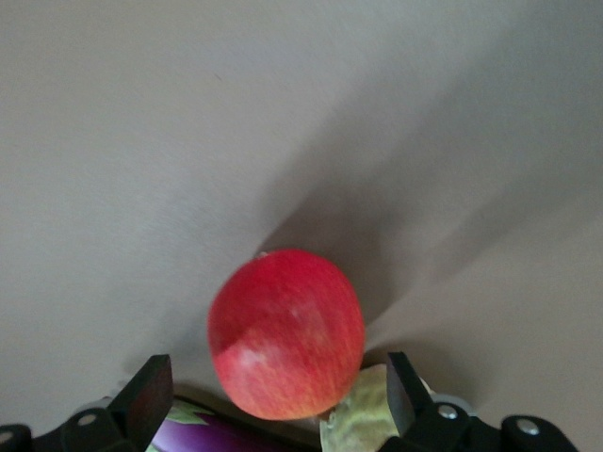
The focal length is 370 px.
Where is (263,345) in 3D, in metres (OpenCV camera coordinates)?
(-0.016, 0.046, 0.144)

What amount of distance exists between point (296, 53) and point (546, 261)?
0.16 m

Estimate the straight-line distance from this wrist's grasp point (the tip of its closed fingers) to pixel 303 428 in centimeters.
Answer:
9.8

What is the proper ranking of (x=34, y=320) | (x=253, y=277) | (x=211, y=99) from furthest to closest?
(x=34, y=320), (x=211, y=99), (x=253, y=277)

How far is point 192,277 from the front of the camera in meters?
0.21

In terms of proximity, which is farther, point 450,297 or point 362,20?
point 450,297

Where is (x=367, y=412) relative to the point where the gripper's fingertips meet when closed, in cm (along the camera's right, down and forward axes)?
(4.2, 3.1, 1.4)

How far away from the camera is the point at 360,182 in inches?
7.25

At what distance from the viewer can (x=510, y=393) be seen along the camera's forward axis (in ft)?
0.70

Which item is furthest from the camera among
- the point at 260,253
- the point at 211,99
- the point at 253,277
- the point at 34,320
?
the point at 34,320

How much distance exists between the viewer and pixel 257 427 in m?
0.24

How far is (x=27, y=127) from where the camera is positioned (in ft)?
0.64

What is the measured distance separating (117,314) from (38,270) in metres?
0.06

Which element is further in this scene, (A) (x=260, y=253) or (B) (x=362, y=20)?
(A) (x=260, y=253)

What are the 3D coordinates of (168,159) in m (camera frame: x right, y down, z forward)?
(-0.072, -0.036, 0.192)

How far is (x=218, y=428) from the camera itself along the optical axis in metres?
0.23

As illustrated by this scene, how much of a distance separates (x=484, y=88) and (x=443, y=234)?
71 mm

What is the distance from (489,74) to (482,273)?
0.323 ft

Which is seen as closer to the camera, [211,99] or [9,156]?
[211,99]

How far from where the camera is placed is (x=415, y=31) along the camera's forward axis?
0.16 metres

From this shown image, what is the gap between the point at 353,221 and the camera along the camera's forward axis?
19.1cm

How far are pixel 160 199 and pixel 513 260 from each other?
0.19 m

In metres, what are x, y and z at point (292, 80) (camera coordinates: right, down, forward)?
(-0.005, -0.070, 0.173)

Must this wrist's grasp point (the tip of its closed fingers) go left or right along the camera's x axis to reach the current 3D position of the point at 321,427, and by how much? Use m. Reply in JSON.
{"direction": "right", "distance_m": 0.021}

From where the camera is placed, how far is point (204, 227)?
7.92 inches

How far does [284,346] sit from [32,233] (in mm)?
177

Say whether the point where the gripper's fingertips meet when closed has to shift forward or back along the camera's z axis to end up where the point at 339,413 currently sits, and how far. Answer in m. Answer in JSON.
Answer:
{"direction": "forward", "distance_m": 0.026}
